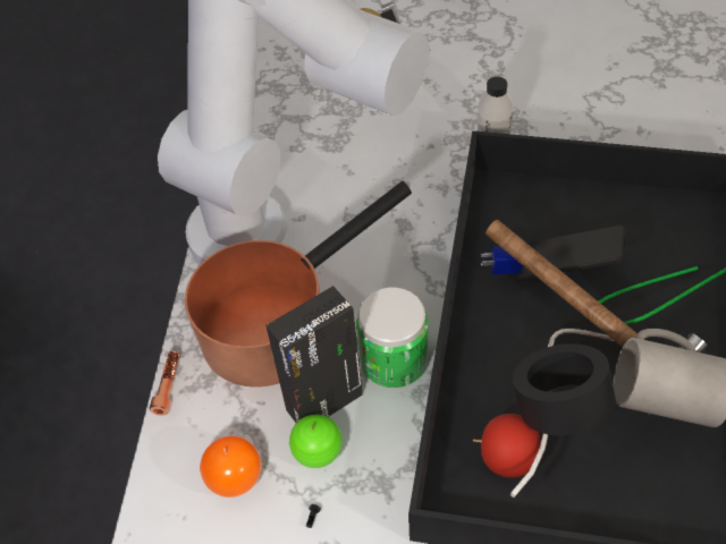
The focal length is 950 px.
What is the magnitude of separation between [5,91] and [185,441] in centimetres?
176.3

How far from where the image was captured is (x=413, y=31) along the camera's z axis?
1.157m

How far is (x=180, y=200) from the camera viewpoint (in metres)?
2.326

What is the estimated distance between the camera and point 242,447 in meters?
1.104

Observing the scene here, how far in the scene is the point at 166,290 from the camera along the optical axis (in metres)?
2.156

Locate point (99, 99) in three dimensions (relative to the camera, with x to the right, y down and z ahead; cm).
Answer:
(-70.9, -46.5, 257.0)

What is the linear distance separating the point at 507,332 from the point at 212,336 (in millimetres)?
392

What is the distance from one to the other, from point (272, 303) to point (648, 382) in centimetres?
51.3

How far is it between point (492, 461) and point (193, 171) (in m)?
0.517

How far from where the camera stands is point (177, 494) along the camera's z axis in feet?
3.735

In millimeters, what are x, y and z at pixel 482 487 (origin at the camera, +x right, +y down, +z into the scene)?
(141, 255, 1118)

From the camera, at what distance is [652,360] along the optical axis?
1054 mm

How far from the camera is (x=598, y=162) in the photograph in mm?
1378

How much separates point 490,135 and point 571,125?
18.3 cm

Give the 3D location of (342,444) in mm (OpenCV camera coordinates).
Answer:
(-25, 207, 1137)

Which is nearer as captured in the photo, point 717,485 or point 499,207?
point 717,485

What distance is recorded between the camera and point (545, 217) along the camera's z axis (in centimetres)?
137.0

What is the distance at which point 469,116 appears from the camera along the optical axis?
1512mm

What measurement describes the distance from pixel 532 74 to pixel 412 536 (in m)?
0.828
